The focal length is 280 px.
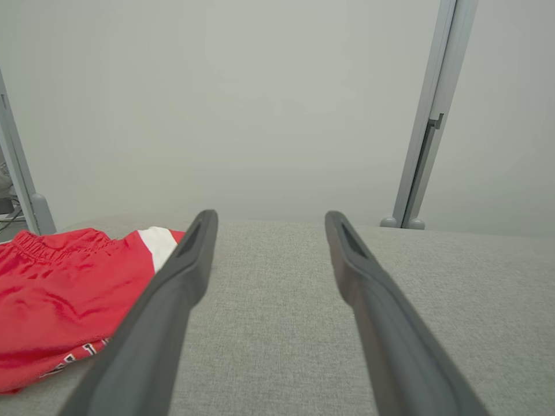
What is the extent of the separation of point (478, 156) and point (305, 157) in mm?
405

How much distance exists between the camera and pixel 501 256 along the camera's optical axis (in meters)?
0.370

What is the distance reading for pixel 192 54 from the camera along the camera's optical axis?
1.980 feet

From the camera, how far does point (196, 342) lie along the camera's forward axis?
0.793 feet

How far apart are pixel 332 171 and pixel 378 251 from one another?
0.353 meters

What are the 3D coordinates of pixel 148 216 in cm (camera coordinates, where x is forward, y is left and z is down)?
(47.6, 21.7, 1.5)

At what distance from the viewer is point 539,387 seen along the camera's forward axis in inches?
8.11

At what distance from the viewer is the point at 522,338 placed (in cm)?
24.4

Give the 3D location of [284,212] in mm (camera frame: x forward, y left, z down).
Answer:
(758, -18, 14)

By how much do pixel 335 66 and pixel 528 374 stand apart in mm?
576

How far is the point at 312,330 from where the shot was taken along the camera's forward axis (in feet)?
0.833

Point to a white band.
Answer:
(159, 245)

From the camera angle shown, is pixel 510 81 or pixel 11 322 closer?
pixel 11 322

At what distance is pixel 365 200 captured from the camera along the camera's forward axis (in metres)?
0.719

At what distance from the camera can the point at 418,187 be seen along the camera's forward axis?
69.8 cm

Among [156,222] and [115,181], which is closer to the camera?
[156,222]

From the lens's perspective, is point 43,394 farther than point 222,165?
No

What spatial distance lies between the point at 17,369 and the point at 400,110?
0.704 meters
